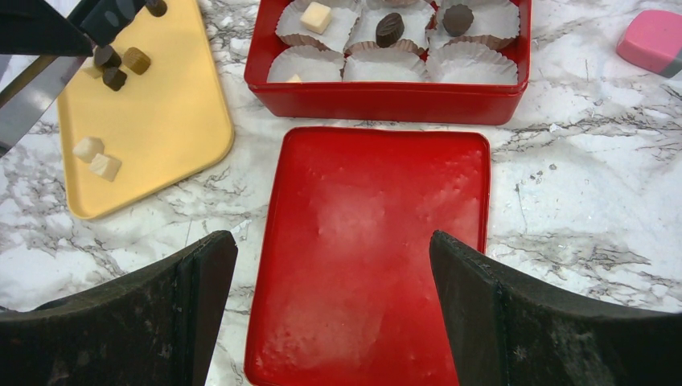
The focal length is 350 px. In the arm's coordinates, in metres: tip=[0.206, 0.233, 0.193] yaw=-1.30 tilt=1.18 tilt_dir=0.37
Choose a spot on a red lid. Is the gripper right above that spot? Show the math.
Red lid: pixel (369, 257)
Where the gripper would land: (387, 270)
Gap right in the picture: about -0.016 m
Gap up in the picture: about 0.013 m
Picture right, in the arm's axes = (cos(yaw), sin(yaw)) = (cos(-1.30), sin(-1.30)) = (0.267, -0.964)
Picture up, in the arm's axes = (-sin(yaw), cos(yaw)) = (0.964, 0.267)
Move = gap right * picture right + gap up * picture up = -0.016 * (0.267, -0.964) + 0.013 * (0.964, 0.267) = (0.008, 0.019) m
Target = tip + move = (0.206, 0.233) + (0.008, 0.019) = (0.214, 0.252) m
Length of the move = sqrt(0.008^2 + 0.019^2) = 0.021 m
Lined up (within 0.02 m)? 0.021 >= 0.02, so no
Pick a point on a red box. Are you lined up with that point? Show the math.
Red box: pixel (386, 103)
Where the gripper would land: (387, 270)
Gap right in the picture: about 0.012 m
Gap up in the picture: about 0.144 m
Picture right, in the arm's axes = (cos(yaw), sin(yaw)) = (cos(-1.30), sin(-1.30)) = (0.267, -0.964)
Picture up, in the arm's axes = (-sin(yaw), cos(yaw)) = (0.964, 0.267)
Move = gap right * picture right + gap up * picture up = 0.012 * (0.267, -0.964) + 0.144 * (0.964, 0.267) = (0.142, 0.027) m
Target = tip + move = (0.206, 0.233) + (0.142, 0.027) = (0.348, 0.260) m
Length of the move = sqrt(0.142^2 + 0.027^2) = 0.145 m
Lined up (within 0.02 m)? 0.145 >= 0.02, so no
